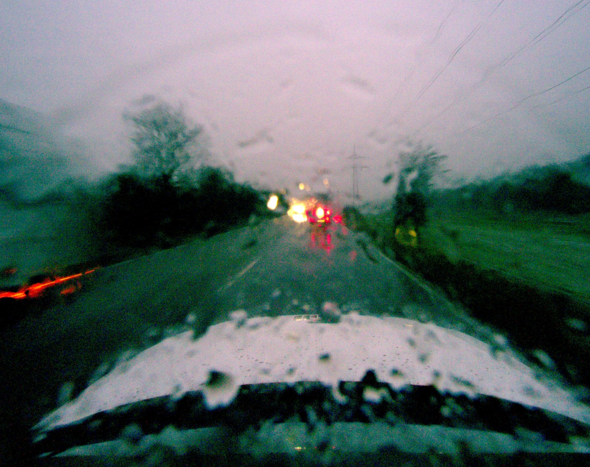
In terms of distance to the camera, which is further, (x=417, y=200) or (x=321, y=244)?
(x=321, y=244)

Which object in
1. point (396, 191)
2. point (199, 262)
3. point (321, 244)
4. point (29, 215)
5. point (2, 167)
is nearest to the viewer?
point (2, 167)

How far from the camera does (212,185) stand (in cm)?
3106

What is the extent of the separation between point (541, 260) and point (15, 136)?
1186 inches

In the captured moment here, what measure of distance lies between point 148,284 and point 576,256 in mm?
31240

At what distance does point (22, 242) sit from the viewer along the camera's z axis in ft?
10.7

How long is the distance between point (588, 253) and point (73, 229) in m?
35.1

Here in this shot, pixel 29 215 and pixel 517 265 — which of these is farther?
pixel 517 265

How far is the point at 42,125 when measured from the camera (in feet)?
11.4

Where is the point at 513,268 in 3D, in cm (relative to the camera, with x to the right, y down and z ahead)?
(1583, 242, 2031)

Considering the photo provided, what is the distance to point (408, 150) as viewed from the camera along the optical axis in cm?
1934

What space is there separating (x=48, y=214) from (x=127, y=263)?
1387mm

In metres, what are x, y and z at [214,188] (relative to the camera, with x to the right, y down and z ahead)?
(-8.34, -4.86, 30.98)

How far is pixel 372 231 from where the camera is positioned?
16.0 meters

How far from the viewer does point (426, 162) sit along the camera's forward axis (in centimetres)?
1880

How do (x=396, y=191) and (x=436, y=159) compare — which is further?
(x=396, y=191)

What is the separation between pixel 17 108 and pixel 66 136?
581 mm

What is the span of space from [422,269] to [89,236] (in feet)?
21.3

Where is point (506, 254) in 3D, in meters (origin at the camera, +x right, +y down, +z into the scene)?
(19.57, 1.85, 25.87)

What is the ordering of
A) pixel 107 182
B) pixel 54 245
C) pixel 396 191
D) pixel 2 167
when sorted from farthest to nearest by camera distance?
pixel 396 191 → pixel 107 182 → pixel 54 245 → pixel 2 167

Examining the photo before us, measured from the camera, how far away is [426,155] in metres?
18.4

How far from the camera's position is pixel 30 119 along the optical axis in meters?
3.33

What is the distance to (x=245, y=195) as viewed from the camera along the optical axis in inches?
1780
